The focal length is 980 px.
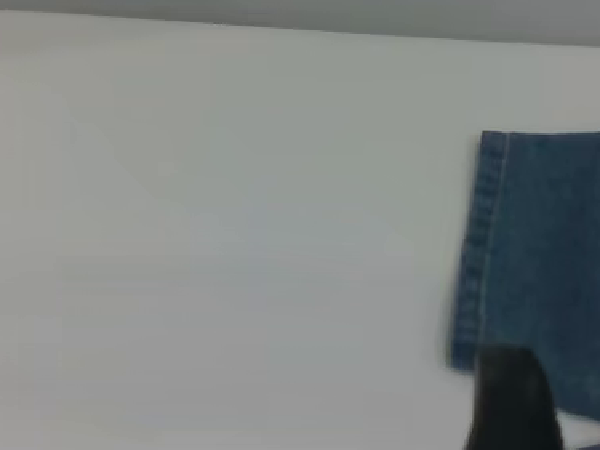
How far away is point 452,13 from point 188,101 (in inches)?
8.86

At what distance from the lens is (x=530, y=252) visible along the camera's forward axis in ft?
1.997

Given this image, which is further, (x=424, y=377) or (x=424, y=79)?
(x=424, y=79)

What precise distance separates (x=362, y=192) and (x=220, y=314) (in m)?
0.129

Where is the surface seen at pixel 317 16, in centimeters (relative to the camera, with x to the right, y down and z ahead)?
(1.4, -16.7, 78.2)

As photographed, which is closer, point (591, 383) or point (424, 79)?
point (591, 383)

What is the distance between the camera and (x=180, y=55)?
0.729 meters

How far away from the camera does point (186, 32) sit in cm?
74.5

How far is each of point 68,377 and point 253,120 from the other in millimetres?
222

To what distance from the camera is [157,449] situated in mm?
536

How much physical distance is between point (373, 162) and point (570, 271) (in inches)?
5.99

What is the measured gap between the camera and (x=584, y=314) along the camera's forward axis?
1.887 feet

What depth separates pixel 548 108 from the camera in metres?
0.694

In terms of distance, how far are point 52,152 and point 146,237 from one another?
0.326 ft

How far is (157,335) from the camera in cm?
57.9

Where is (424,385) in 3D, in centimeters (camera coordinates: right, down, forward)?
(7.1, 9.1, 55.6)

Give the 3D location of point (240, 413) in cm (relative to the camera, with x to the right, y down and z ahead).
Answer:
(-3.2, 10.4, 54.7)

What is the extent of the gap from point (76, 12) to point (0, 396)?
36.3 centimetres

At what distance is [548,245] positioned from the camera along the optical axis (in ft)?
2.001

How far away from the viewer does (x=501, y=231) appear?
621 mm
